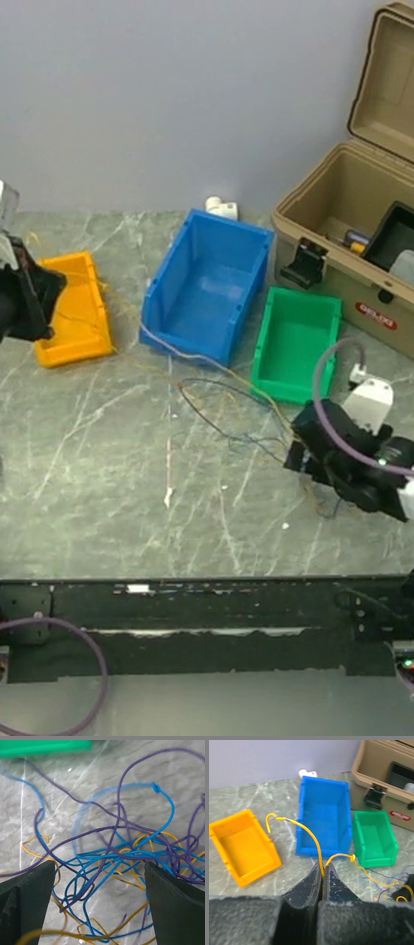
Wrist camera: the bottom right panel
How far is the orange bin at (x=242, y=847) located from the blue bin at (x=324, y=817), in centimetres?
28.1
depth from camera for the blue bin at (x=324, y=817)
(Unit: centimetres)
65.6
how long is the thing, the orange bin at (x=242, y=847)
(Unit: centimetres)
18.6
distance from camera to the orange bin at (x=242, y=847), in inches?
21.4
